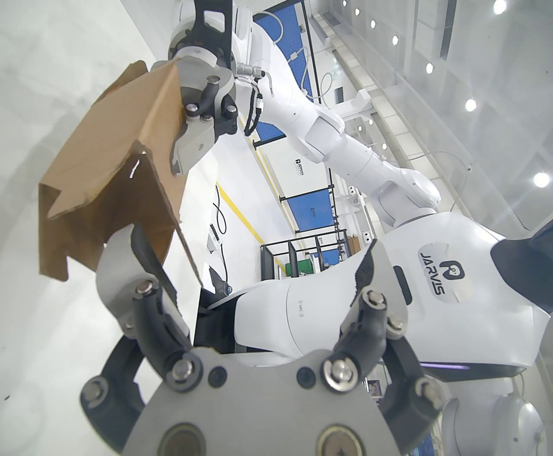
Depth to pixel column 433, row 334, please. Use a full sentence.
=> Pixel column 433, row 334 is at a depth of 30 cm.
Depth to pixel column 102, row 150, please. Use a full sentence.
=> Pixel column 102, row 150 is at a depth of 10 cm.
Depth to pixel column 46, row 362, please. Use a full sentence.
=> Pixel column 46, row 362 is at a depth of 18 cm.
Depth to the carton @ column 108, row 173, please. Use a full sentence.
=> The carton @ column 108, row 173 is at a depth of 8 cm.
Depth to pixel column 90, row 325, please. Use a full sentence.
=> Pixel column 90, row 325 is at a depth of 24 cm.
